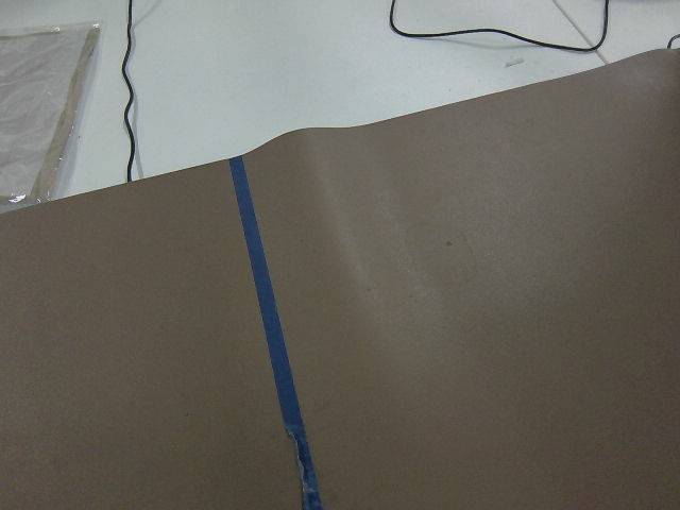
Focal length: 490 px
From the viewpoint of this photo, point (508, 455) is 25.2 centimetres away.
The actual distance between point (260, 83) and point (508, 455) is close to 46.1 centimetres.
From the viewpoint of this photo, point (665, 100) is 36.9 centimetres away.
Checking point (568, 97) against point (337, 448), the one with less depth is point (337, 448).
